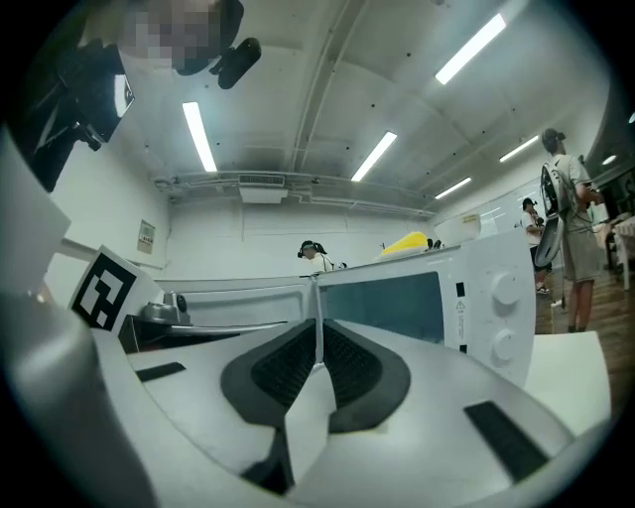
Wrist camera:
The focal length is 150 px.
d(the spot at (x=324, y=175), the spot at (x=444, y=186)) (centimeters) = 377
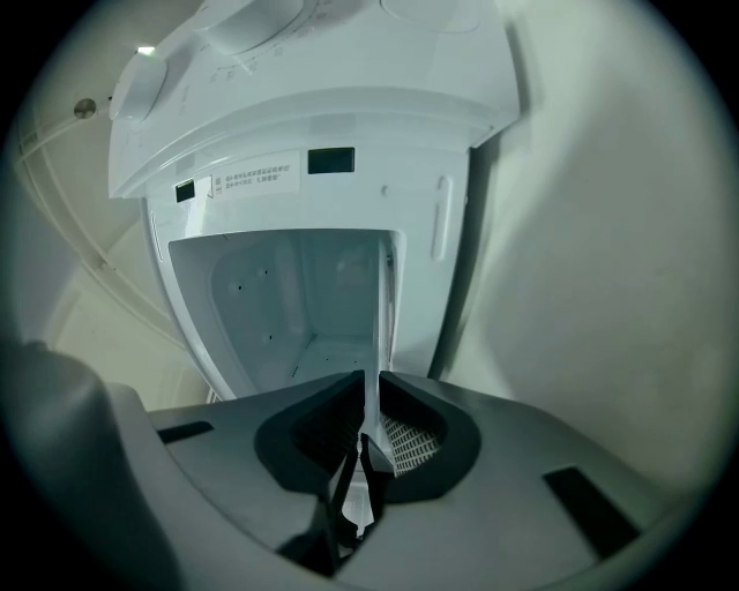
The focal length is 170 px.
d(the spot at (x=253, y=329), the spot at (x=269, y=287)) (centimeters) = 8
